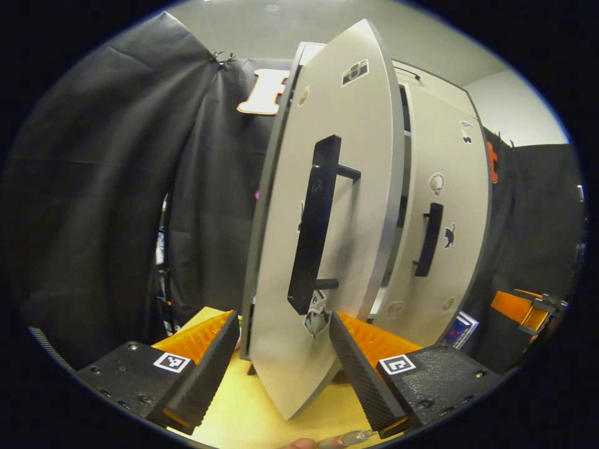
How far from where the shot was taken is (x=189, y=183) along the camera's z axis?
2.033ft

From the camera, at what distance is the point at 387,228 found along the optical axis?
12.2 cm

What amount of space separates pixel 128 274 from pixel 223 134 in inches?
25.59

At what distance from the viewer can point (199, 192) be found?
0.649 meters

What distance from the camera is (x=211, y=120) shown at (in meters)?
0.638

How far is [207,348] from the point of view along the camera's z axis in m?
0.077

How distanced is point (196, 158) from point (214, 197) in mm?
184

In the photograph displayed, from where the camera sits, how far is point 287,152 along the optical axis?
0.305 m

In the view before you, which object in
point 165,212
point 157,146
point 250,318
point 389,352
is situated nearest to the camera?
point 389,352

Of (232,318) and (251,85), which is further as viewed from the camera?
(251,85)

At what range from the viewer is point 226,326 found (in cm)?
10.7

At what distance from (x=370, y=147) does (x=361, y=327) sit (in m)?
0.146

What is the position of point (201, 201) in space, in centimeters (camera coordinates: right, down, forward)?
(-35.2, -9.5, 65.7)

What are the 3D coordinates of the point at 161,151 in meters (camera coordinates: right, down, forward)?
(-0.432, -0.265, 0.480)

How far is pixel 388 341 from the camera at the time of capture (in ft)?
0.289

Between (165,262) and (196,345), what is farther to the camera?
(165,262)

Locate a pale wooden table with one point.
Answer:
[239,418]

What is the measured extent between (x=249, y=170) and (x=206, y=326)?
654 millimetres
